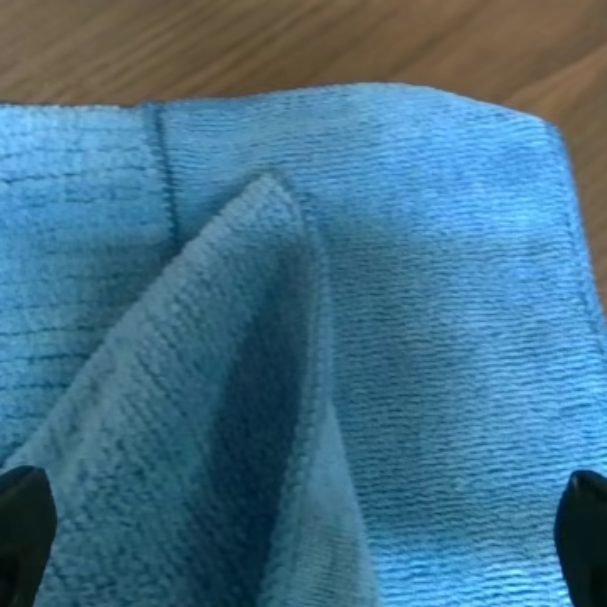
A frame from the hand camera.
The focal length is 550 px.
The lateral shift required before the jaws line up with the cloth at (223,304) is 19 mm to the left.
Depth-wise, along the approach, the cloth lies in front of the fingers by 52 mm.
